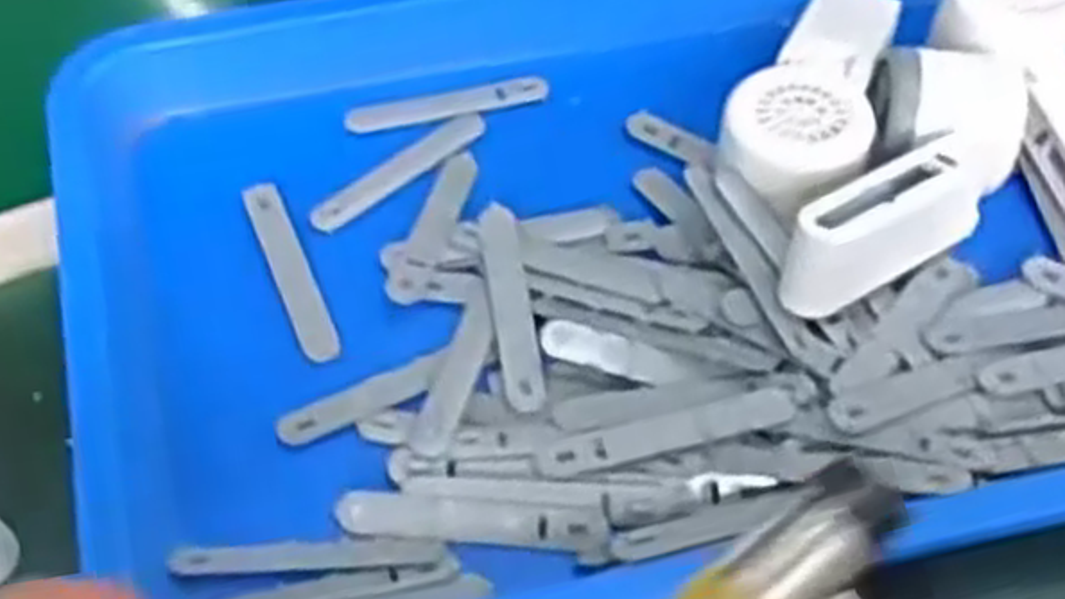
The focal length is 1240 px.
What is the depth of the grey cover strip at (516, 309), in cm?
48.7
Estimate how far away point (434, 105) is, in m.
0.56
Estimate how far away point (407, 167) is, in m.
0.55
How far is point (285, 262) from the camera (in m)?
0.51
